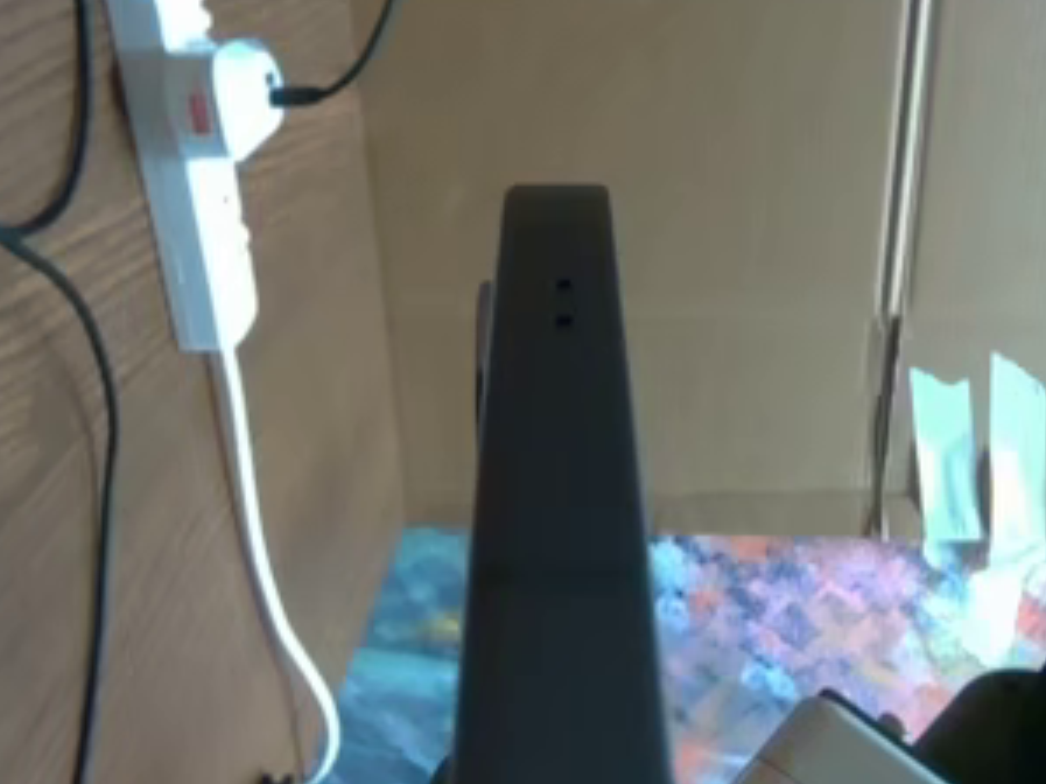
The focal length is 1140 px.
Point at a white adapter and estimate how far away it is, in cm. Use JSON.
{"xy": [201, 82], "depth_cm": 50.1}
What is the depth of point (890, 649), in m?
1.141
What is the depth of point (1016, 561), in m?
1.082
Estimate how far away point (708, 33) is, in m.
0.887
